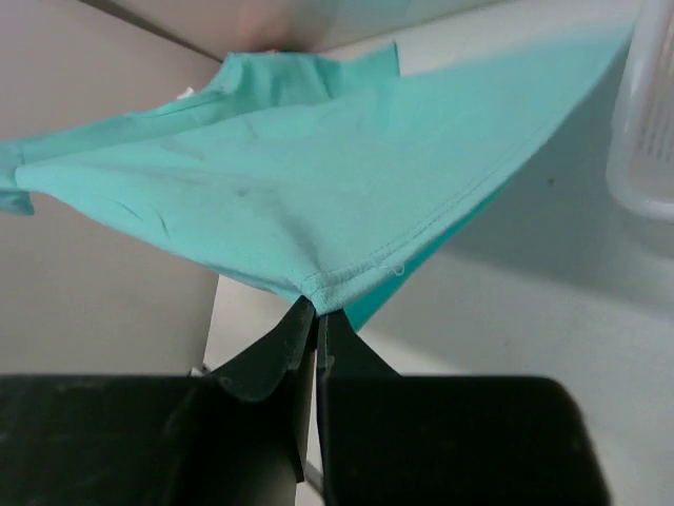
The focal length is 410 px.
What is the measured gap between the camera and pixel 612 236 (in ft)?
1.277

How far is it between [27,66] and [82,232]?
0.298 meters

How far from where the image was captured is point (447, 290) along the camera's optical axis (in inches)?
20.32

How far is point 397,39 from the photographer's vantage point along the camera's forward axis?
626 millimetres

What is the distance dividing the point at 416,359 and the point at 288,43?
1.992ft

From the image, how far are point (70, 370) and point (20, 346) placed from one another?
0.108m

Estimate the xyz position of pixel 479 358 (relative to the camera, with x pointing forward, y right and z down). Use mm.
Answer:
(475, 164, 115)

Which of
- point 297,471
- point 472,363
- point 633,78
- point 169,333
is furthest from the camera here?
point 169,333

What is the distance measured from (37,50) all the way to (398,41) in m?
0.626

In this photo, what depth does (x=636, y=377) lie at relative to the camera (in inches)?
14.32

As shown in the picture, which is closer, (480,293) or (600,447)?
(600,447)

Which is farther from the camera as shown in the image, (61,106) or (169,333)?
(169,333)

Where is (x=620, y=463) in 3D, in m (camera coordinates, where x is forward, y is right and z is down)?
(0.366, 0.254, 0.183)

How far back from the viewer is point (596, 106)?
411 mm

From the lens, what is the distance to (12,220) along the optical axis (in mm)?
719

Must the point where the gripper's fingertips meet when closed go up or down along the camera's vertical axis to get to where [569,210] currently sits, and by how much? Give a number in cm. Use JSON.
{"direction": "up", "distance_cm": 6.7}

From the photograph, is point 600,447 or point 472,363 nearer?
point 600,447

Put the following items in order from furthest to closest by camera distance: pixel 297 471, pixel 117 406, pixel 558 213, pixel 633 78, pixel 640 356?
pixel 558 213 > pixel 640 356 > pixel 633 78 > pixel 297 471 > pixel 117 406

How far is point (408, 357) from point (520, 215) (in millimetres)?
230

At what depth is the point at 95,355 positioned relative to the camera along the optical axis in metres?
0.874

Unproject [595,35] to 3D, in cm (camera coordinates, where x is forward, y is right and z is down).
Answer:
(41.6, 26.3, -22.8)

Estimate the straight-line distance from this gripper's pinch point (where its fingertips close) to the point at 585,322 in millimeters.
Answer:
354

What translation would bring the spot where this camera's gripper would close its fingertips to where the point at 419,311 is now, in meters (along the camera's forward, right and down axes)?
(0.394, 0.115, 0.052)

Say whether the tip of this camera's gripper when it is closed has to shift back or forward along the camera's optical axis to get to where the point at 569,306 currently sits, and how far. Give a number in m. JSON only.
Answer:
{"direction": "forward", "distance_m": 0.262}

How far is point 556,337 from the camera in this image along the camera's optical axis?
0.416m

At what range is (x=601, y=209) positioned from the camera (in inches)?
15.68

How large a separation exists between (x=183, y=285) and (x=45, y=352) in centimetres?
29.5
